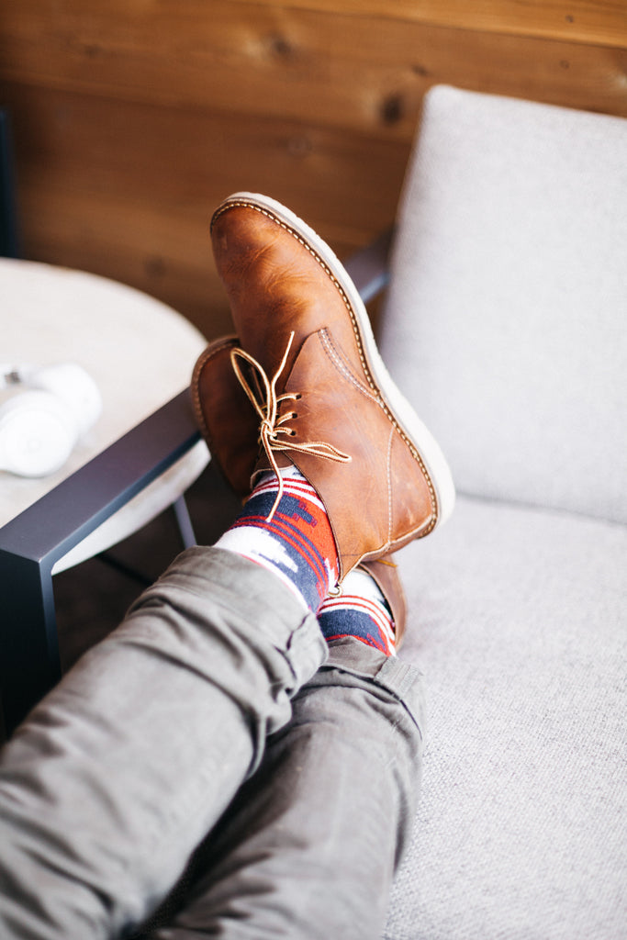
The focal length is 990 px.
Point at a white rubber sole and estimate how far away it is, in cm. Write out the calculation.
Pixel: (371, 353)
Opposite edges: (259, 193), (453, 506)
Size in the image = sqrt((453 - 259)**2 + (506 - 193)**2) = 368 px
Physical size ~ 27.9 cm
Distance = focal length * physical size / size in the image = 990 * 27.9 / 368 = 75.1 cm
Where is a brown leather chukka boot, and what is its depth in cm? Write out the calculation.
Pixel: (324, 383)
Opposite edges: (231, 196), (403, 543)
Size in the image = sqrt((403 - 231)**2 + (543 - 196)**2) = 387 px
Physical size ~ 28.6 cm
Distance = focal length * physical size / size in the image = 990 * 28.6 / 387 = 73.2 cm
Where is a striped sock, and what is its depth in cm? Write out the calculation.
Pixel: (287, 536)
Opposite edges: (258, 483), (323, 599)
Size in the image = sqrt((323 - 258)**2 + (599 - 483)**2) = 133 px
Physical size ~ 8.9 cm
Distance = focal length * physical size / size in the image = 990 * 8.9 / 133 = 66.2 cm
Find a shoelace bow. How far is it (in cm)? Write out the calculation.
Pixel: (274, 419)
Opposite edges: (243, 350), (279, 502)
Size in the image = sqrt((279 - 243)**2 + (502 - 350)**2) = 156 px
Physical size ~ 11.2 cm
Distance = focal length * physical size / size in the image = 990 * 11.2 / 156 = 71.1 cm
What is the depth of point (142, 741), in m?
0.516
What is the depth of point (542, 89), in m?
0.920
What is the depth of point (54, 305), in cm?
90.9
